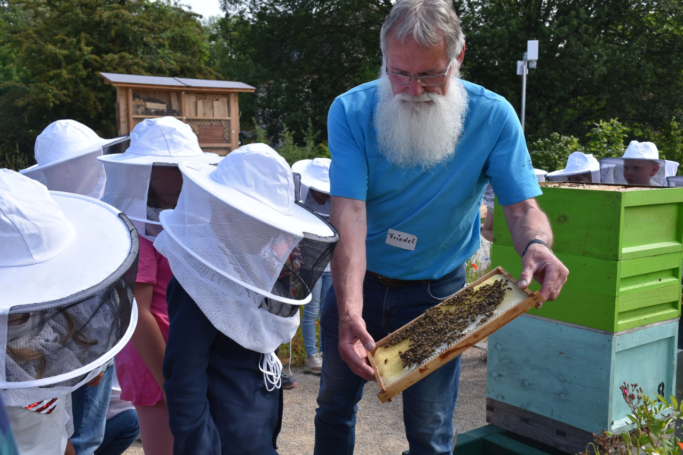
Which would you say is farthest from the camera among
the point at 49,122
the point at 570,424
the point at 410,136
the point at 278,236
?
the point at 49,122

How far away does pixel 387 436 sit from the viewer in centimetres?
376

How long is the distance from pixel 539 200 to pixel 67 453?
7.37 ft

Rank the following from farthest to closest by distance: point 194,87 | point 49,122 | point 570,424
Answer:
1. point 49,122
2. point 194,87
3. point 570,424

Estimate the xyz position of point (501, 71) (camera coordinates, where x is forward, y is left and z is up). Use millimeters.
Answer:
(19859, -5507, 5379)

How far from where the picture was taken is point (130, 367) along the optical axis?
2.38 meters

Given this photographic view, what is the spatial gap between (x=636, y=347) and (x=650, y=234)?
20.6 inches

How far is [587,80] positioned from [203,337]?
65.5 ft

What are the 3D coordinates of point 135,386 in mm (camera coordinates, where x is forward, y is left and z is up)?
(2328, 828, -639)

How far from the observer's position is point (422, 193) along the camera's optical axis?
2232mm

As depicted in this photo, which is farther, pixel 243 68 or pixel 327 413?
pixel 243 68

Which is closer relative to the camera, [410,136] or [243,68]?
[410,136]

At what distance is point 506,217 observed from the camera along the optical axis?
225cm

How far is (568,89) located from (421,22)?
62.8ft

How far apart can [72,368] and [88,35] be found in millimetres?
18222

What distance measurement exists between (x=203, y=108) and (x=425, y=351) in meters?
6.16

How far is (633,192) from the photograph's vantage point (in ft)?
8.13

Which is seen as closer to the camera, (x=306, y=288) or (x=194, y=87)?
(x=306, y=288)

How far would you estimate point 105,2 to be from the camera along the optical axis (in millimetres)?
18438

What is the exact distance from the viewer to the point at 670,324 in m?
2.76

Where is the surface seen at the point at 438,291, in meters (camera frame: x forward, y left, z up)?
(2.30, -0.39, -0.26)

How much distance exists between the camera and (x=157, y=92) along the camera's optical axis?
279 inches

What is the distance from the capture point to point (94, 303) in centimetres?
136
